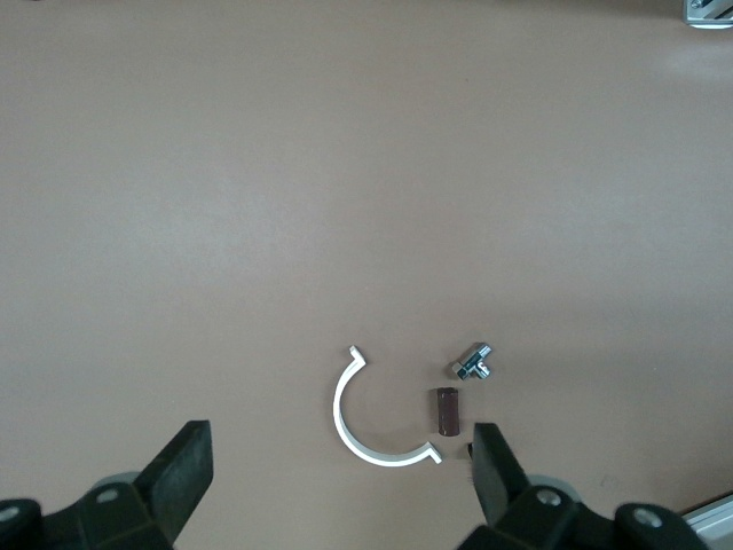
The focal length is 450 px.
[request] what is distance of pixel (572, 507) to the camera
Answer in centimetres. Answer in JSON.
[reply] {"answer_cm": 10.2}
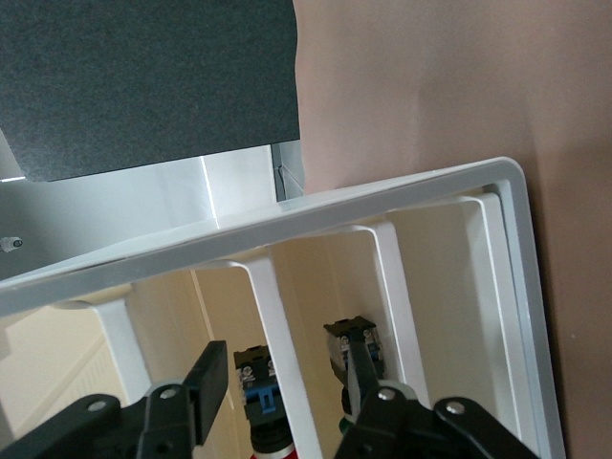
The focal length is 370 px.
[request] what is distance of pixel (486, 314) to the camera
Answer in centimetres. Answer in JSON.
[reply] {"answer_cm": 23.2}
